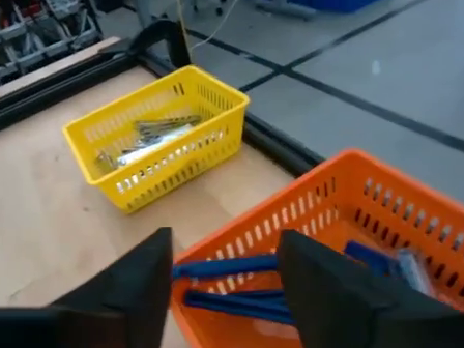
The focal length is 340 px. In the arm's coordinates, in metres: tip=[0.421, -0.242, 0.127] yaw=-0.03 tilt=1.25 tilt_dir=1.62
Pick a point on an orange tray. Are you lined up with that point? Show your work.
Orange tray: pixel (345, 213)
Going straight down, the gripper lands: below the image
Gap right in the image ≈ 0.076 m
Gap up in the image ≈ 0.094 m
Image right, in the arm's axes = (cos(yaw), sin(yaw)) = (cos(-0.03), sin(-0.03)) = (1.000, -0.030)
Image up, in the arm's axes = (-sin(yaw), cos(yaw)) = (0.030, 1.000)
Move = gap right × image right + gap up × image up = 0.076 × (1.000, -0.030) + 0.094 × (0.030, 1.000) = (0.079, 0.092) m
New position = tip + move = (0.421, -0.242) + (0.079, 0.092) = (0.500, -0.150) m
Distance to move = √(0.079² + 0.092²) = 0.121 m
Lined up (within 0.02 m)? 0.121 ≥ 0.02, so no
